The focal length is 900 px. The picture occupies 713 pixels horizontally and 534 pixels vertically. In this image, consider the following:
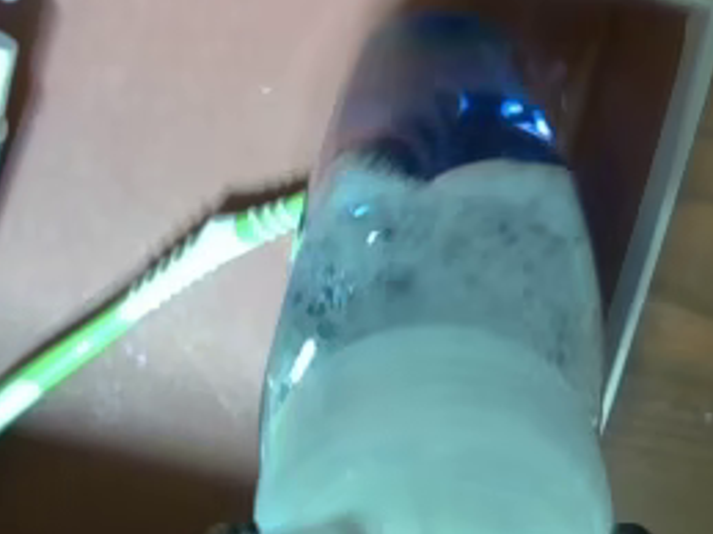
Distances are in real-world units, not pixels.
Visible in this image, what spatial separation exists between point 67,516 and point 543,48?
18.0 cm

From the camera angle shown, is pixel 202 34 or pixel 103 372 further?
pixel 103 372

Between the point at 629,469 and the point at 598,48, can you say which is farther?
the point at 629,469

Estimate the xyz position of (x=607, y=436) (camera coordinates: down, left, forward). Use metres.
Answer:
(0.046, -0.068, 0.238)

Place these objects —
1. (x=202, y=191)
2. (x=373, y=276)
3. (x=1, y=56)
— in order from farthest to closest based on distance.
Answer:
(x=202, y=191), (x=1, y=56), (x=373, y=276)

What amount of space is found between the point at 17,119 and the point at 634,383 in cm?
17.1

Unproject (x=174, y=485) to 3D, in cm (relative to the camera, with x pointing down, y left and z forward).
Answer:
(6.0, 4.9, 25.1)

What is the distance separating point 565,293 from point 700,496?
15.2 cm

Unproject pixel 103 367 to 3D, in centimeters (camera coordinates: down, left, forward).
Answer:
(2.7, 6.6, 24.3)

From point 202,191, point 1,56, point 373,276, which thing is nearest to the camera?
point 373,276

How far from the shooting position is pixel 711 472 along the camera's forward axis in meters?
0.239

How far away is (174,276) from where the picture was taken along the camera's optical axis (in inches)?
9.14

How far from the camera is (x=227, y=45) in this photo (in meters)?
0.215

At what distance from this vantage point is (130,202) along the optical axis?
0.751 ft

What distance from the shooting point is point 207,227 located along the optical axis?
0.747 feet

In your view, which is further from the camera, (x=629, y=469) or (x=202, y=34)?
(x=629, y=469)

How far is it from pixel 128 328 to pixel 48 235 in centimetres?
3.1

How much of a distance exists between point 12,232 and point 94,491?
0.246ft

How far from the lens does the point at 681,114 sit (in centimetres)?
13.1

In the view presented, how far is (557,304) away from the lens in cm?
11.8

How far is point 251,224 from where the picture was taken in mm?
226

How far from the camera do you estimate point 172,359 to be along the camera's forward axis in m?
0.240

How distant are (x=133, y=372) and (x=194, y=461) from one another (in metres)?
0.029
